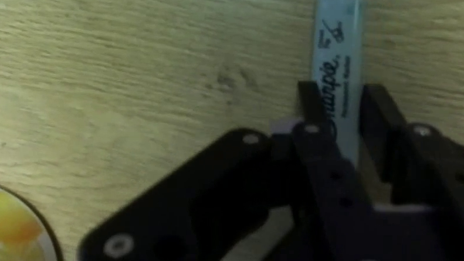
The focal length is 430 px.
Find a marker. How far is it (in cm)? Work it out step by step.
Location: (338, 17)
Edges: (312, 63), (361, 64)
Size in the image = √((361 − 312)² + (64 − 63)²) = 49 px
True size ≈ 1.9 cm
Depth = focal length × true size ÷ size in the image = 430 × 1.9 ÷ 49 = 16.7 cm
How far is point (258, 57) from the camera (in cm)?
18.6
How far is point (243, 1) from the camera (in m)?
0.18
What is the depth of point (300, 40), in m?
0.18
